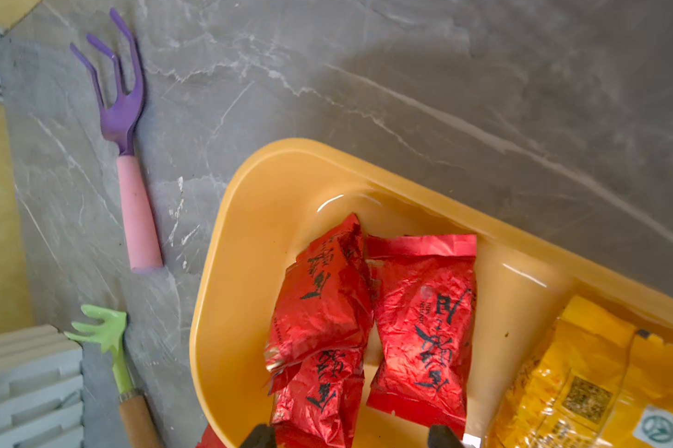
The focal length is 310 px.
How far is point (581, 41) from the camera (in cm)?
13.9
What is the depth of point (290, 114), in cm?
21.8
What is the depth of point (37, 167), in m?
0.419
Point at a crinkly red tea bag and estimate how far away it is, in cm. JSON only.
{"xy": [322, 317], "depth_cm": 13.8}
